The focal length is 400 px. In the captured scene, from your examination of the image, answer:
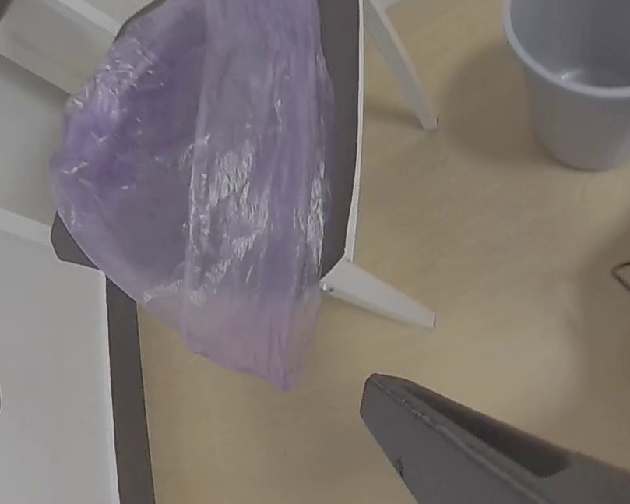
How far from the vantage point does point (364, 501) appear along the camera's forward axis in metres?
0.602

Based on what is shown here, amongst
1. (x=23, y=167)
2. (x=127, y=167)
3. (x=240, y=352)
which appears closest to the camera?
(x=240, y=352)

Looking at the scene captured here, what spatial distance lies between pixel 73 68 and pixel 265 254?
0.699m

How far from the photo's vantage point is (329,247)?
256mm

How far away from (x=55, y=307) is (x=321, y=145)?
73.0 cm

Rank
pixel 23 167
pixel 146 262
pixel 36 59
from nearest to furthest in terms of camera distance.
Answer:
pixel 146 262 → pixel 36 59 → pixel 23 167

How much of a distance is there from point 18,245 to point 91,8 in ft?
1.690

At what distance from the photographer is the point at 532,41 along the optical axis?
51.7 cm

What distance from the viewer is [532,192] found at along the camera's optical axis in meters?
0.612

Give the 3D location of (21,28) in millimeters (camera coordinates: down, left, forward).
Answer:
(-402, 509, 520)

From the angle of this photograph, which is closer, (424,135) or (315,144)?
(315,144)

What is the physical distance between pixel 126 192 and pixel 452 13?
0.756m

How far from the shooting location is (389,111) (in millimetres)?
756

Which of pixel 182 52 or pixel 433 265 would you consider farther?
pixel 433 265

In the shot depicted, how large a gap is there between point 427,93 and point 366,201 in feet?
0.756

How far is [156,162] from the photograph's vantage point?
11.59 inches

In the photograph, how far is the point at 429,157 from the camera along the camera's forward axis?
699 mm

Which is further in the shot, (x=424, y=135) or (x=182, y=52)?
(x=424, y=135)

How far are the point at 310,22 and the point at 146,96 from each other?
0.188 meters

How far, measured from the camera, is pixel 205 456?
729mm

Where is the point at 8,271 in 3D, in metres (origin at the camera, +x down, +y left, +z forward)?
(0.060, 0.587, 0.641)

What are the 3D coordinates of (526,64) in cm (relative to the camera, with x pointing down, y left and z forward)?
(-18.9, -24.4, 41.3)

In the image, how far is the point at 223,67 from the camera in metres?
0.252
